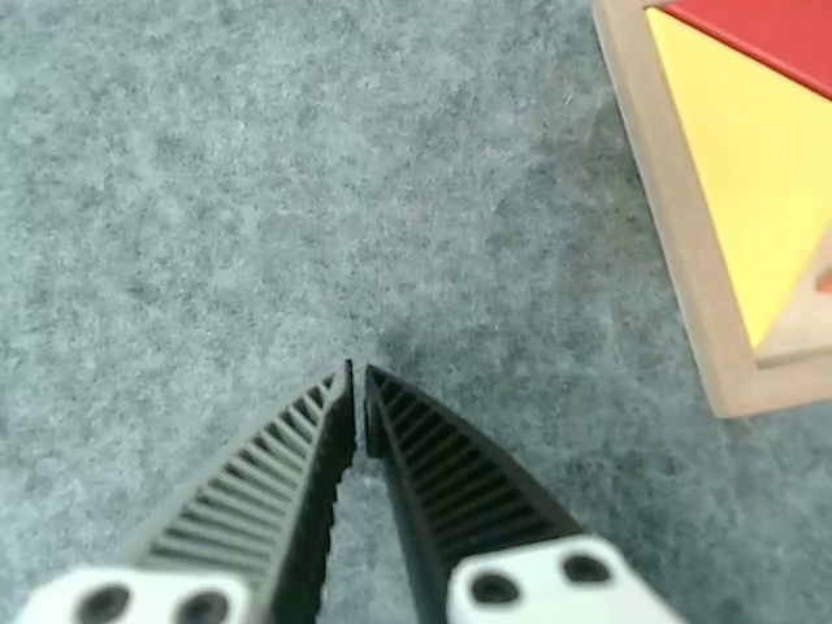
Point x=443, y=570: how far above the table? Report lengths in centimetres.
It's 7.0 centimetres up.
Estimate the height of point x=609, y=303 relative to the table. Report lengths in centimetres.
Its height is 0.0 centimetres.
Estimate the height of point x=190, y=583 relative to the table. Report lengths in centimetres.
Its height is 7.9 centimetres.
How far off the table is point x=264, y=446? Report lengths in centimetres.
It's 4.8 centimetres up.
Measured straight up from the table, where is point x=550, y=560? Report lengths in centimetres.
Its height is 7.4 centimetres.
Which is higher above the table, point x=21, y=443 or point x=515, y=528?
It's point x=515, y=528.
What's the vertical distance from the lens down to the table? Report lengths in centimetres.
The camera is at 15.4 centimetres.
